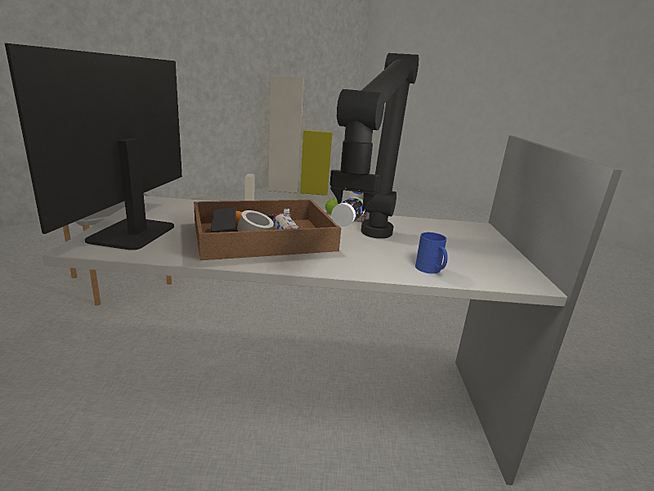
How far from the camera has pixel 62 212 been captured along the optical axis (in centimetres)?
95.0

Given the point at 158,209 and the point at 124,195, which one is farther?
the point at 158,209

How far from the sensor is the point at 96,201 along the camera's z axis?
1.055 metres

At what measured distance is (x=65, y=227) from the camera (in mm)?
2217

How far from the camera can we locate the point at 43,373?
1.615 m

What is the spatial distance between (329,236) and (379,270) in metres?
0.182

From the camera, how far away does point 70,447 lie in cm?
131.9

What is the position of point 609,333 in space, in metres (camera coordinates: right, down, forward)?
(1.528, 0.475, 2.218)

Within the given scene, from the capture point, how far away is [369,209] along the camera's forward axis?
1.352 meters

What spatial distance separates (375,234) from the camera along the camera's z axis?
1351mm

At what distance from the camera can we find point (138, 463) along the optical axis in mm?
1283

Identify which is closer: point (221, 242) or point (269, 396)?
point (221, 242)

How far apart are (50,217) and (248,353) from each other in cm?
109.1

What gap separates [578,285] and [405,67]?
2.487 ft

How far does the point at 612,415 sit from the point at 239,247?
1624mm

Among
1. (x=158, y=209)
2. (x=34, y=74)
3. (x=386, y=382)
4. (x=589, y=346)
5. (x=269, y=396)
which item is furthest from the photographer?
(x=589, y=346)

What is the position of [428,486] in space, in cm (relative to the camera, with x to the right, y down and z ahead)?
(31.9, 75.5, 128.6)
